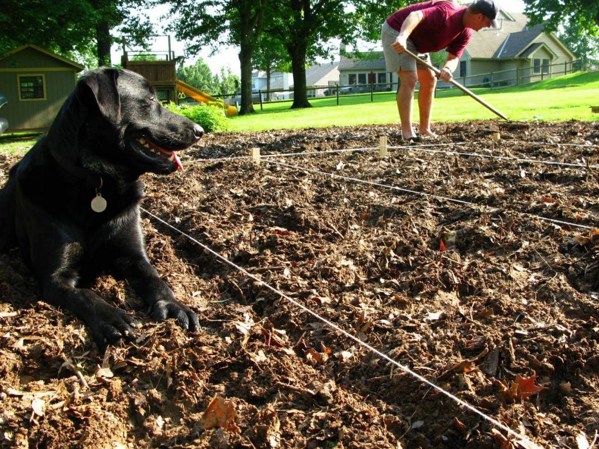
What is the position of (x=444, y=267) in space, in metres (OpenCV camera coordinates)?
(0.89, 0.27, 3.38)

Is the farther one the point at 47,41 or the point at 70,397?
the point at 47,41

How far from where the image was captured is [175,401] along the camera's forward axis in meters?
2.24

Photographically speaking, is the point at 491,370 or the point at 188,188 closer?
the point at 491,370

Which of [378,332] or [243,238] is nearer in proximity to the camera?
[378,332]

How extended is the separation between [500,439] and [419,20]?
6299 millimetres

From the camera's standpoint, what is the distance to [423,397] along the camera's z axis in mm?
2201

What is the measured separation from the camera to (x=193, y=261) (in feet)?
12.6

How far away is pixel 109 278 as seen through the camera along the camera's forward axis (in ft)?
11.3

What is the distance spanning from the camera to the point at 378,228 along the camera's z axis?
4213 mm

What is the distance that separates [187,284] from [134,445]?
4.91ft

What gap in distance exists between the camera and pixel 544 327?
2.63 m

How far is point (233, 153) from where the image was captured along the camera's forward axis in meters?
7.99

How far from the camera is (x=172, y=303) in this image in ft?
9.58

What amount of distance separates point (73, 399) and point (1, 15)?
16.9 metres

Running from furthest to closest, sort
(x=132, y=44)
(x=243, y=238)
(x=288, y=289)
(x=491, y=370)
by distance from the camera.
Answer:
(x=132, y=44), (x=243, y=238), (x=288, y=289), (x=491, y=370)

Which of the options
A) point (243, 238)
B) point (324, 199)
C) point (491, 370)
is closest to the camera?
point (491, 370)

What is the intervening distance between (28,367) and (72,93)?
1.48 metres

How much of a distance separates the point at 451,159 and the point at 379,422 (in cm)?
470

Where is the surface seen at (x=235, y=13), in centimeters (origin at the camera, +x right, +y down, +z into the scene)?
(-333, -1089, 2843)

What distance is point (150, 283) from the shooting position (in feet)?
10.2

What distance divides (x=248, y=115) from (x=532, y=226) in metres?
20.8

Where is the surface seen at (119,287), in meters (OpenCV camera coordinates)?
(-1.07, 0.38, 3.30)
